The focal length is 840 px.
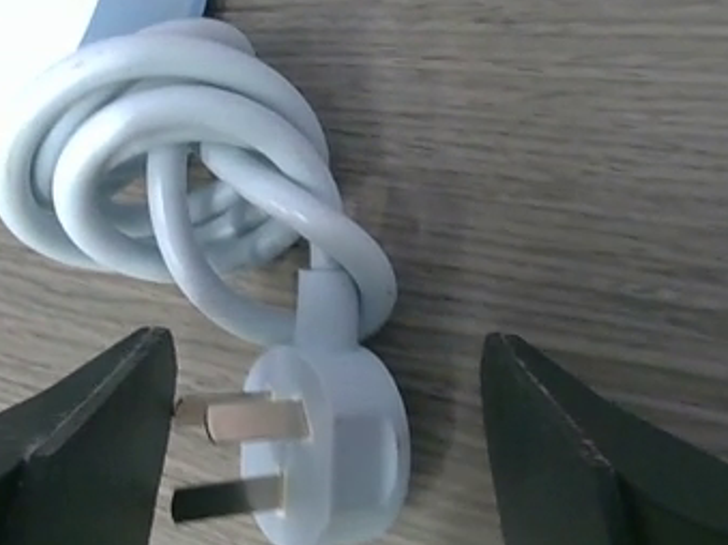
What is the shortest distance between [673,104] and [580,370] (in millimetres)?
46

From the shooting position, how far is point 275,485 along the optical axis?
14.4cm

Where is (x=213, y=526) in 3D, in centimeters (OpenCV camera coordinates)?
(-3.2, 5.4, 17.8)

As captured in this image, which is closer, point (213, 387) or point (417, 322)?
point (417, 322)

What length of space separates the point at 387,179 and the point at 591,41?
0.144ft

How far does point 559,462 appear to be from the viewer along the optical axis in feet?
0.316

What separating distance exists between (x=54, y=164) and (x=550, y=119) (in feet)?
0.273

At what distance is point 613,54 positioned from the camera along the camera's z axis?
0.140 meters

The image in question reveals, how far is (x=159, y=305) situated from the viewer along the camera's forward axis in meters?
0.185

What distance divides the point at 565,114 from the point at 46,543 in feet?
0.342

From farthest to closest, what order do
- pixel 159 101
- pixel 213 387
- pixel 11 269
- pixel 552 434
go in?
pixel 11 269, pixel 213 387, pixel 159 101, pixel 552 434

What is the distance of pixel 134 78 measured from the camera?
0.422 feet

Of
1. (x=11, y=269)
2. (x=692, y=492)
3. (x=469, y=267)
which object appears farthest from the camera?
(x=11, y=269)

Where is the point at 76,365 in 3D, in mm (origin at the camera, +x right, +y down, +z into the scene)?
(-68, 22, 197)

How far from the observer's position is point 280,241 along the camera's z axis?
0.517 ft

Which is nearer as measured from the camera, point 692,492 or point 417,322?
point 692,492

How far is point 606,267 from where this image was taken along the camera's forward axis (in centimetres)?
14.1

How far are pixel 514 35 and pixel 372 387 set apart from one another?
0.066m

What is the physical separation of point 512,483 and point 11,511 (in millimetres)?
71

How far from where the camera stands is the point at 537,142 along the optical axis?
146mm

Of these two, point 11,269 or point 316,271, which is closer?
point 316,271

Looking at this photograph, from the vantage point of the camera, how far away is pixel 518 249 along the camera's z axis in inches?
5.81

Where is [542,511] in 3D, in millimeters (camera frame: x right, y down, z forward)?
(22, 29, 104)
